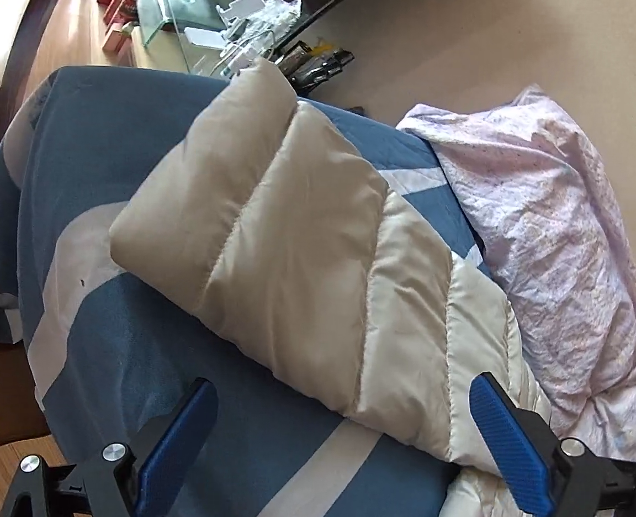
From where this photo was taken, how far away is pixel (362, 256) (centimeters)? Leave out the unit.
19.0
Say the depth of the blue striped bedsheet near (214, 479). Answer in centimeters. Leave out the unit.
10.3
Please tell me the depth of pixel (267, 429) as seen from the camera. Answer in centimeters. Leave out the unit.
12.9
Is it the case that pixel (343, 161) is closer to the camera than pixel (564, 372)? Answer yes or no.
yes
